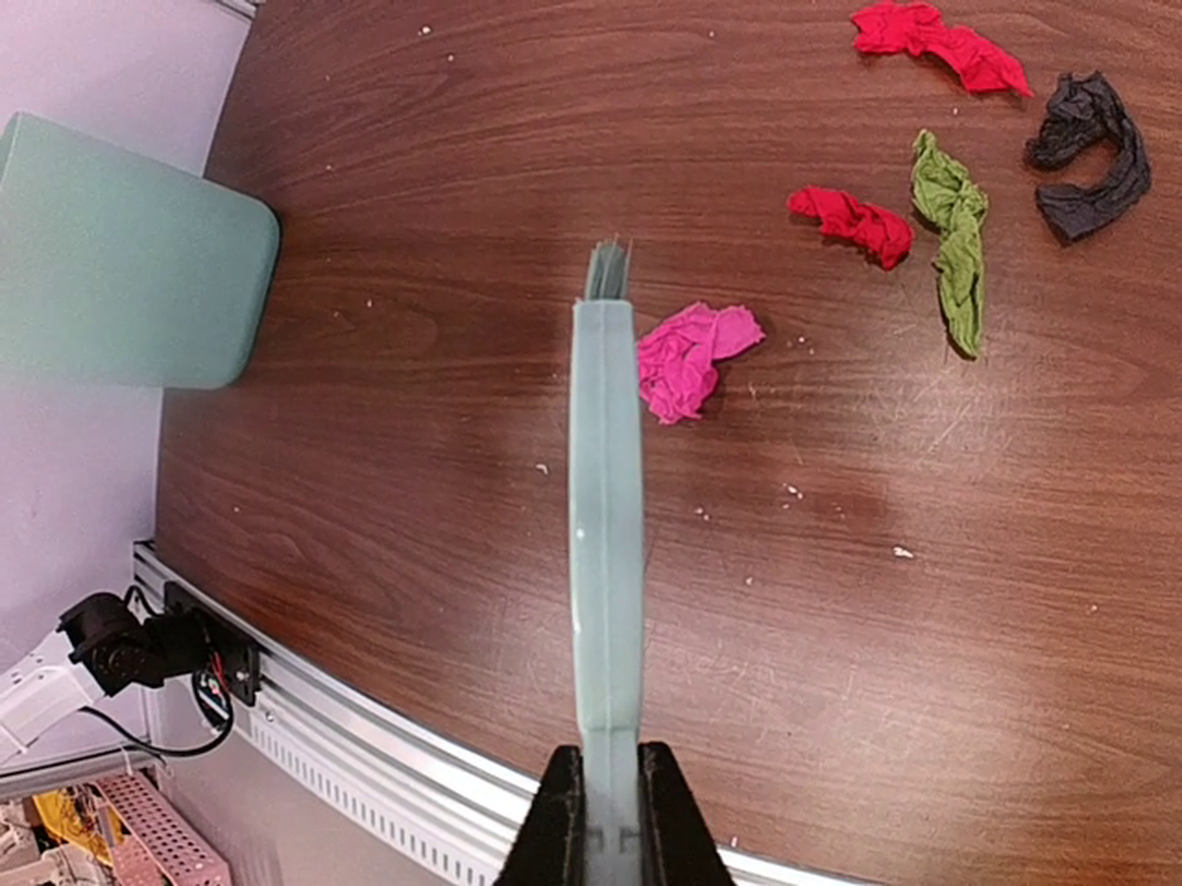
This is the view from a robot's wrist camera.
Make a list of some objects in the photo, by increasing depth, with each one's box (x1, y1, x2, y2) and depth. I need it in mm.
1. dark gray cloth: [1025, 72, 1151, 242], 205 mm
2. green cloth: [912, 129, 988, 358], 247 mm
3. red cloth: [787, 186, 914, 269], 254 mm
4. red cloth: [851, 0, 1032, 96], 263 mm
5. pink cloth: [637, 303, 765, 425], 308 mm
6. pale green plastic bin: [0, 113, 279, 389], 355 mm
7. pink plastic basket: [96, 773, 233, 886], 525 mm

